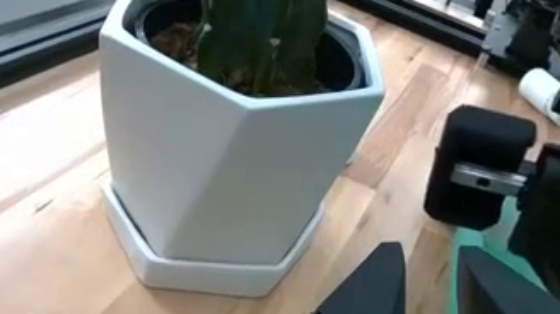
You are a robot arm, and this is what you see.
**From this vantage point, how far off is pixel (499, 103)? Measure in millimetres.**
630

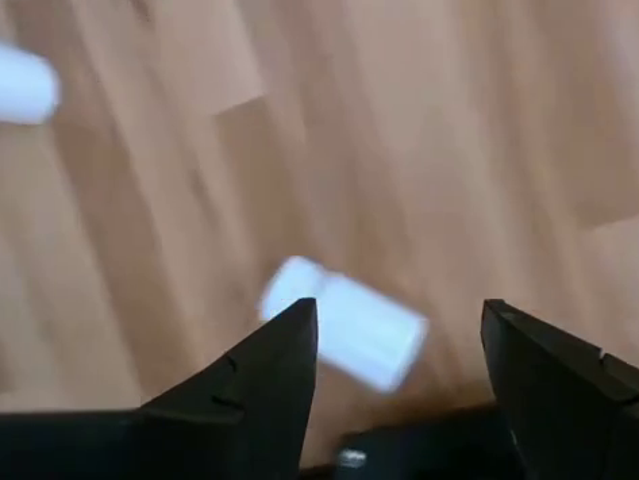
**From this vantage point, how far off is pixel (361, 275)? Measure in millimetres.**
233

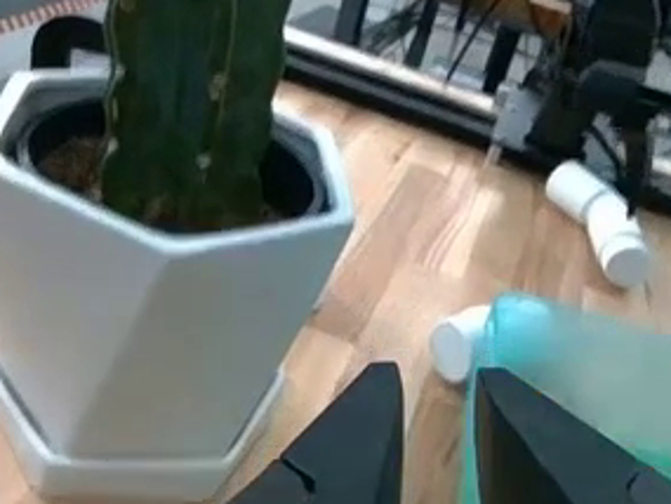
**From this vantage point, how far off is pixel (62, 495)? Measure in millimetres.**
306

